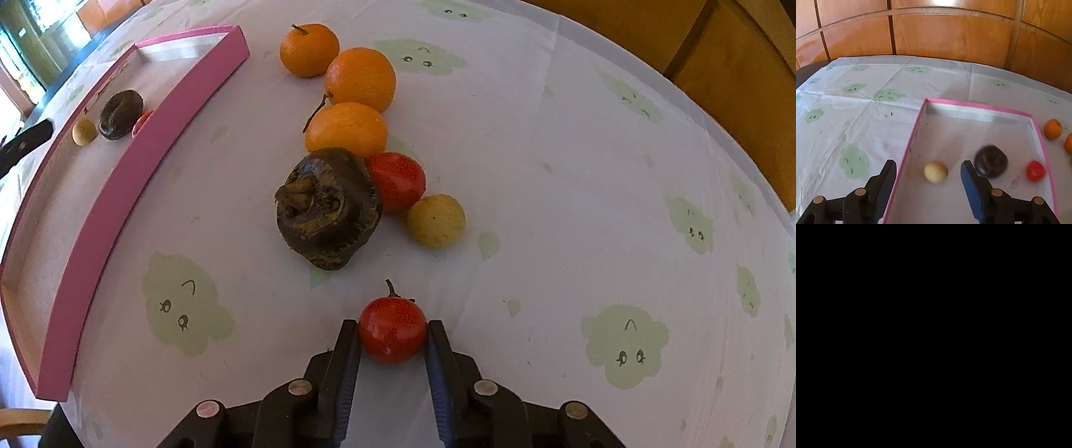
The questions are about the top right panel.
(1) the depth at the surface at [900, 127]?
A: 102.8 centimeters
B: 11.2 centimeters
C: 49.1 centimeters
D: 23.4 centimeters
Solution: D
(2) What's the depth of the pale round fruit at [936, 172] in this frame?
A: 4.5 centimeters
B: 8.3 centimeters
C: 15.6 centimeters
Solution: C
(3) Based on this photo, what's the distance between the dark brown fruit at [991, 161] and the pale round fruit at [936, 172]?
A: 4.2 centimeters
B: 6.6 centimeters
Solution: B
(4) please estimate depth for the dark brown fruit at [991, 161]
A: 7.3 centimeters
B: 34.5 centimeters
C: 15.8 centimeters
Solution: C
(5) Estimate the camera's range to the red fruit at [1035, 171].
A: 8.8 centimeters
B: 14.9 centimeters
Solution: B
